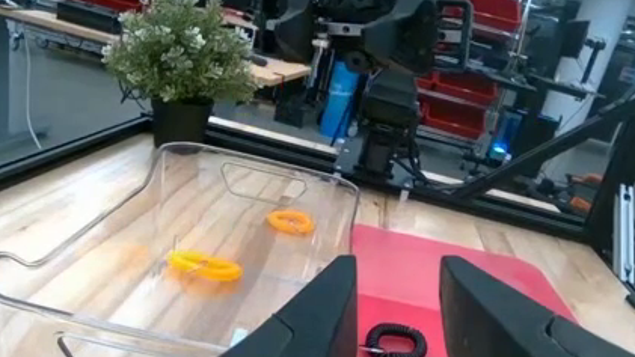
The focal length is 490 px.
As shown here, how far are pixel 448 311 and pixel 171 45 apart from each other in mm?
656

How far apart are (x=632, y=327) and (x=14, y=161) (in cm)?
70.9

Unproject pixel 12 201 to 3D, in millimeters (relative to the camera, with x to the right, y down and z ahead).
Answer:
(-293, 22, 494)

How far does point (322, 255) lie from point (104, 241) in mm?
210

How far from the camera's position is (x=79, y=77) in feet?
13.564

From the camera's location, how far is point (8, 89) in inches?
103.17

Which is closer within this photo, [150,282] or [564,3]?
[150,282]

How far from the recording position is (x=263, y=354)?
6.3 cm

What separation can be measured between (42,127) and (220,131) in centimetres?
247.7

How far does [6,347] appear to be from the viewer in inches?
12.48

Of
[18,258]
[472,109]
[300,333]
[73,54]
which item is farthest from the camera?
[73,54]

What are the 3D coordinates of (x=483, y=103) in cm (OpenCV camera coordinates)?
(123.7, -56.0, 356.1)

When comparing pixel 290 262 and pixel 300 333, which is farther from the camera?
pixel 290 262

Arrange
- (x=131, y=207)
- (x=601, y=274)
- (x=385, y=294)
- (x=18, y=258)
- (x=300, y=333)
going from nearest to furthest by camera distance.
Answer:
(x=300, y=333) → (x=18, y=258) → (x=385, y=294) → (x=131, y=207) → (x=601, y=274)

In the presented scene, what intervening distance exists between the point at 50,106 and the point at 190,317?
3351 millimetres

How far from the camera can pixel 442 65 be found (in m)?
0.413

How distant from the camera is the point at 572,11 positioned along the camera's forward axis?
3750mm

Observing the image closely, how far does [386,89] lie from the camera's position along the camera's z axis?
71.2 cm

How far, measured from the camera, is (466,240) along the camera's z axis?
2.239 feet

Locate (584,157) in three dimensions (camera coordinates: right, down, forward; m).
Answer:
(0.443, -0.035, 0.774)

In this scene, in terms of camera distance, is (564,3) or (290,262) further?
(564,3)

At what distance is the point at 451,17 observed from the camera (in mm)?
407

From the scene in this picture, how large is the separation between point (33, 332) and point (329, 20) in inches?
12.78
